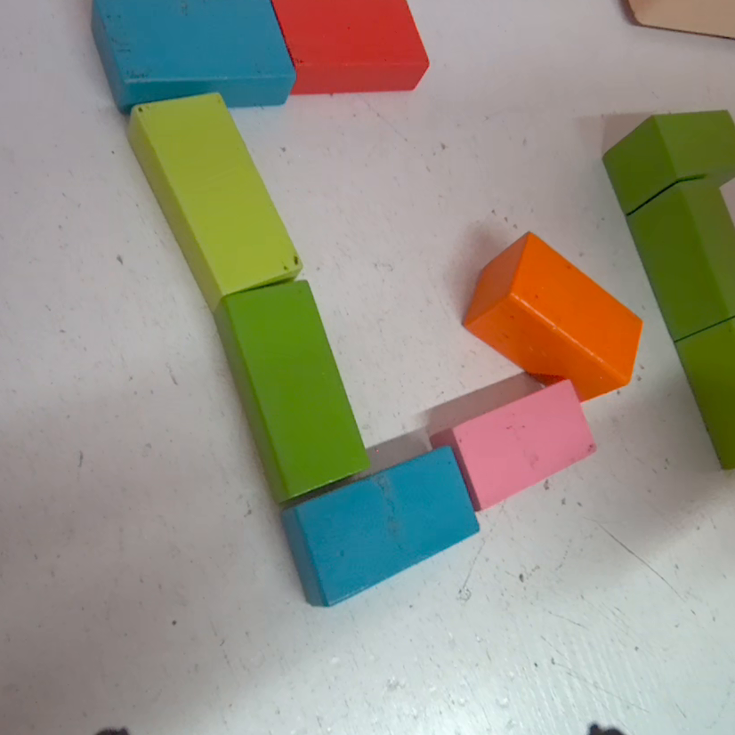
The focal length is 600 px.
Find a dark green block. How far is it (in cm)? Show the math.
Position in the image: (306, 433)
Opposite edges: (257, 288), (323, 486)
Apparent size = sqrt((323 - 257)^2 + (486 - 288)^2) = 209 px
Physical size ≈ 6.0 cm
Distance from the camera = focal length * physical size / apparent size = 600 * 6.0 / 209 = 17.2 cm
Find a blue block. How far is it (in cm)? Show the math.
Position in the image: (383, 522)
Opposite edges: (295, 561), (468, 495)
Apparent size = sqrt((468 - 295)^2 + (561 - 495)^2) = 185 px
Physical size ≈ 6.1 cm
Distance from the camera = focal length * physical size / apparent size = 600 * 6.1 / 185 = 19.8 cm
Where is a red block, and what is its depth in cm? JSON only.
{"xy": [353, 41], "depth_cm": 22.1}
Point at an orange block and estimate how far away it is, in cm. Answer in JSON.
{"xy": [543, 315], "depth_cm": 21.2}
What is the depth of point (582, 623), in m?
0.23
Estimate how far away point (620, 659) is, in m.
0.23
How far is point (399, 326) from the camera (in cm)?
22.0
